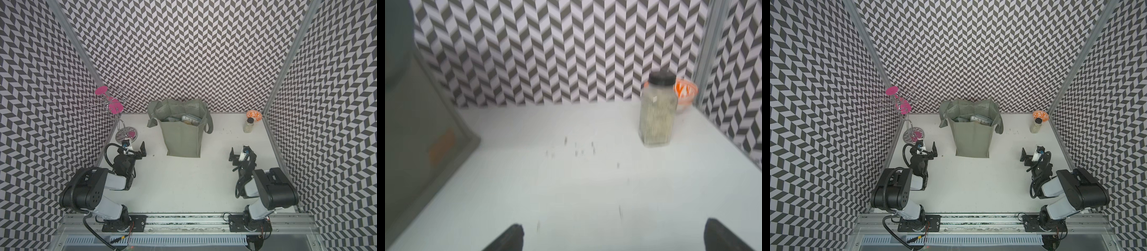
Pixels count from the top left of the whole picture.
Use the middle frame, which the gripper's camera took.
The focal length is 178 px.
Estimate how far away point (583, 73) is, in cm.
48.3
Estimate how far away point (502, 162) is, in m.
0.299
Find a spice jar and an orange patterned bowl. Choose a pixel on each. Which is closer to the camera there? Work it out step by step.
Spice jar: pixel (656, 114), depth ≈ 29.8 cm
Orange patterned bowl: pixel (686, 90), depth ≈ 42.1 cm
Compare the depths: 29.8 < 42.1
Closer to the camera: spice jar
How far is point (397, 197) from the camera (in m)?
0.204
